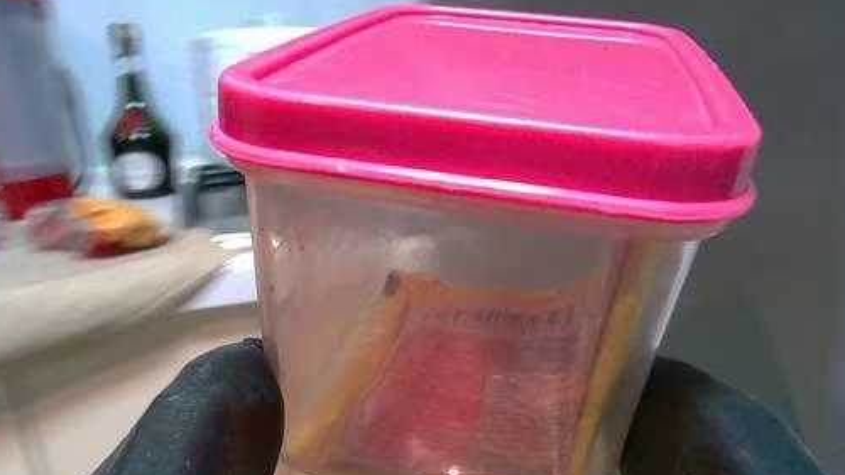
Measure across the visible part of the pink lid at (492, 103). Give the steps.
Actual span: about 5.9 cm
Endpoints: (225, 71), (759, 135)
Span in the image = sqrt((759 - 225)^2 + (135 - 71)^2) = 538 px
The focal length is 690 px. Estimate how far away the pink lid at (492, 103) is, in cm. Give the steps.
Depth = focal length * actual span / span in the image = 690 * 5.9 / 538 = 7.6 cm
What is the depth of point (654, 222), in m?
0.068
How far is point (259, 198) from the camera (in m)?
0.082
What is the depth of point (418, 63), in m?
0.096
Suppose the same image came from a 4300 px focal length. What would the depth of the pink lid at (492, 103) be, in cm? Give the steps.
Depth = focal length * actual span / span in the image = 4300 * 5.9 / 538 = 47.2 cm
